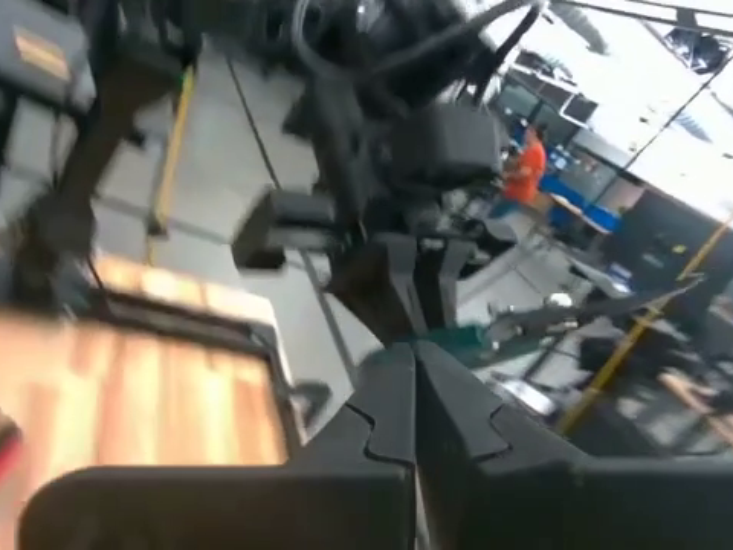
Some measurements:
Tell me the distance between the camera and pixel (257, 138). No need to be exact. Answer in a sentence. The camera is 17 ft from pixel (257, 138).
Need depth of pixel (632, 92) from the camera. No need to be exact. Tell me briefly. 17 ft, roughly.
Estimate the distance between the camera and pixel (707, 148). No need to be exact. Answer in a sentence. Its depth is about 16 ft.
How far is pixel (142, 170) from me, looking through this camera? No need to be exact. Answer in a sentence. It's 11 ft away.
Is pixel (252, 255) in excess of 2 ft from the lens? nope
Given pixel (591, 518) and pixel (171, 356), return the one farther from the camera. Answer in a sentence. Pixel (171, 356) is more distant.
